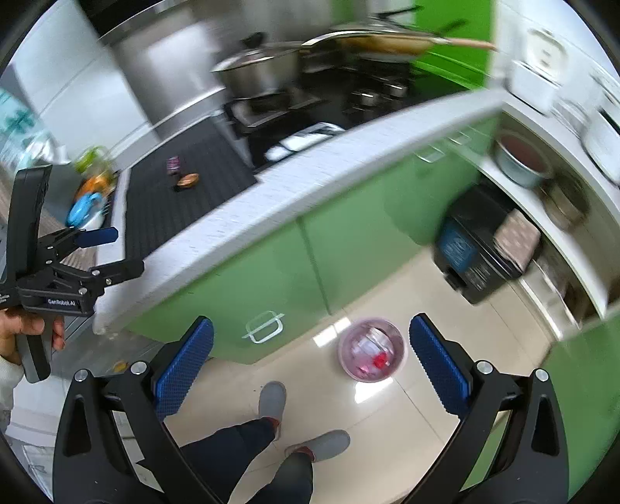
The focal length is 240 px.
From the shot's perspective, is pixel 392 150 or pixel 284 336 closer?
pixel 392 150

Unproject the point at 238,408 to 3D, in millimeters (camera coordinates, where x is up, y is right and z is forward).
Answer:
(-707, -320, 875)

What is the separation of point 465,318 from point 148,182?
4.232ft

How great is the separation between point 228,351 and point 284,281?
0.35 m

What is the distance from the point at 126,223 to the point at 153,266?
0.613 feet

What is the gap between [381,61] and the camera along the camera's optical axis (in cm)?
50.4

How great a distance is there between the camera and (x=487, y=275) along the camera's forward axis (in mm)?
734

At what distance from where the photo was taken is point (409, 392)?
795 mm

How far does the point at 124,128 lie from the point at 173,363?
2.572ft

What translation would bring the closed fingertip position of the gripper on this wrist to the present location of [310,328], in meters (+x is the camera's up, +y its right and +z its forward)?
(-0.293, 0.004, 0.861)

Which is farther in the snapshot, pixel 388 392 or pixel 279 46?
pixel 388 392

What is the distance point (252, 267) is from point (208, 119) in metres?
0.49

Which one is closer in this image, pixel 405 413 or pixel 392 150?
pixel 392 150

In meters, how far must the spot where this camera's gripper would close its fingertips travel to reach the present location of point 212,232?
0.27

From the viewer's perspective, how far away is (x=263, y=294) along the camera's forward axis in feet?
1.75

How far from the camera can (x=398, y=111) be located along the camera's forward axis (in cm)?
44.5

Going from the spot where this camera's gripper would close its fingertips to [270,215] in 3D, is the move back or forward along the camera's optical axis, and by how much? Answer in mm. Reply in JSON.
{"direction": "forward", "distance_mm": 221}

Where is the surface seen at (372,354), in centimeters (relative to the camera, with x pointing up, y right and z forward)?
(-38.2, 23.6, 80.8)

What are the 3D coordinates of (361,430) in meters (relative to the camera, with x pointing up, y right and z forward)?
(-0.722, 0.210, 0.750)

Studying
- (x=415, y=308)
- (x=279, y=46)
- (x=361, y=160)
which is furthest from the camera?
(x=415, y=308)

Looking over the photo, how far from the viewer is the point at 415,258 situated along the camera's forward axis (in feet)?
3.61

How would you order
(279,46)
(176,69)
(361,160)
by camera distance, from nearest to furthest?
(361,160), (279,46), (176,69)

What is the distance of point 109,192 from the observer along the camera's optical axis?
1.666 ft

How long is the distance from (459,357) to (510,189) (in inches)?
41.32

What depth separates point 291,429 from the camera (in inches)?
31.33

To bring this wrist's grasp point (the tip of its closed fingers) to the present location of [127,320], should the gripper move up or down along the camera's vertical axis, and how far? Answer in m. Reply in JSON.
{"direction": "down", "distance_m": 0.085}

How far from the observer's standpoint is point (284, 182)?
374 millimetres
